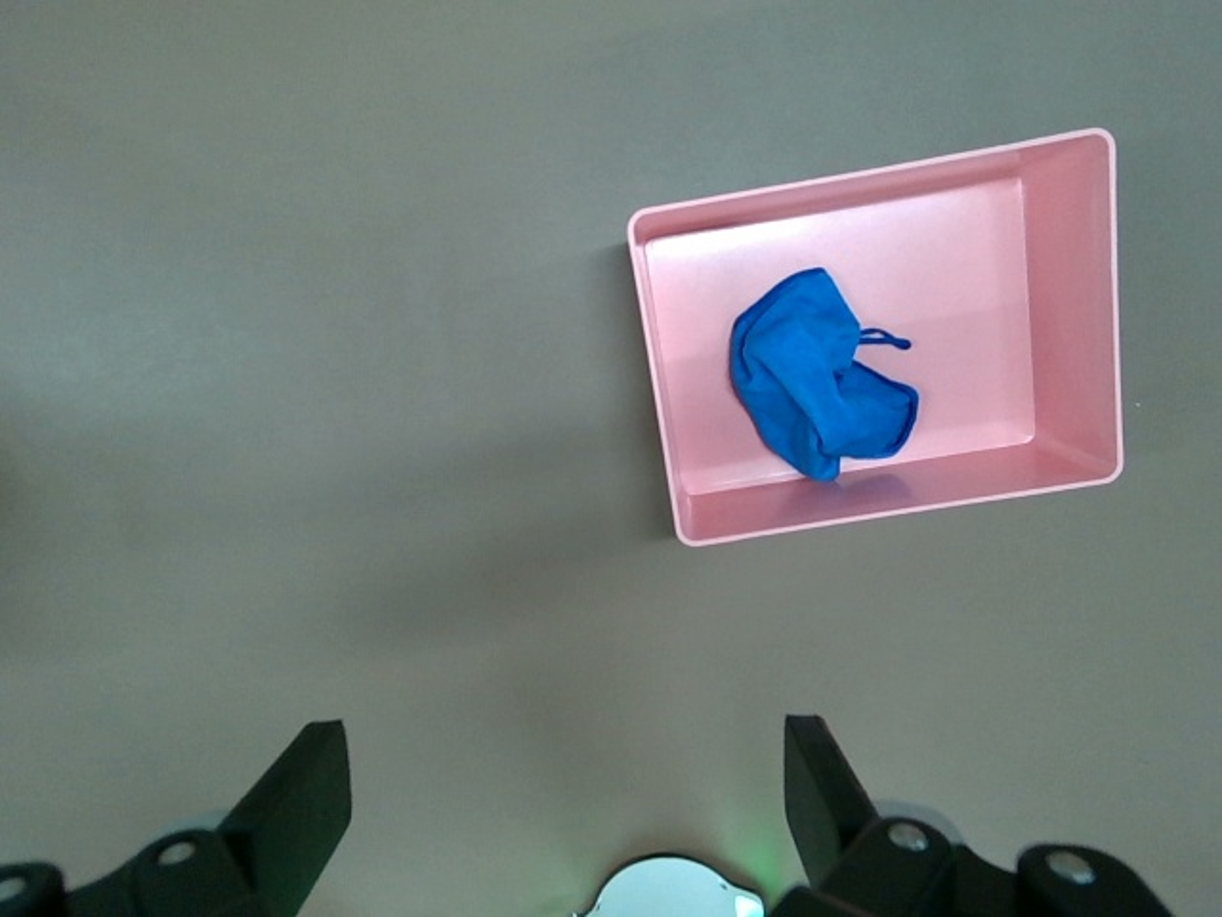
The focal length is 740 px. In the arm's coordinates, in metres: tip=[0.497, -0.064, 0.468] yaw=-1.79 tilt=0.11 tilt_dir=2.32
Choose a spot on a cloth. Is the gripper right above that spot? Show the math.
Cloth: pixel (821, 409)
Where the gripper would land: (630, 419)
Error right in the image ≈ 0.144 m
Error up in the image ≈ 0.018 m
Image right, in the arm's axes = (cos(yaw), sin(yaw)) = (cos(-1.79), sin(-1.79)) = (-0.217, -0.976)
Image up, in the arm's axes = (-sin(yaw), cos(yaw)) = (0.976, -0.217)
Move = error right * image right + error up * image up = 0.144 * (-0.217, -0.976) + 0.018 * (0.976, -0.217) = (-0.014, -0.144) m
New position = tip + move = (0.497, -0.064) + (-0.014, -0.144) = (0.483, -0.208) m
Distance to move = sqrt((-0.014)^2 + (-0.144)^2) = 0.145 m
Lined up (within 0.02 m)? 0.145 >= 0.02, so no
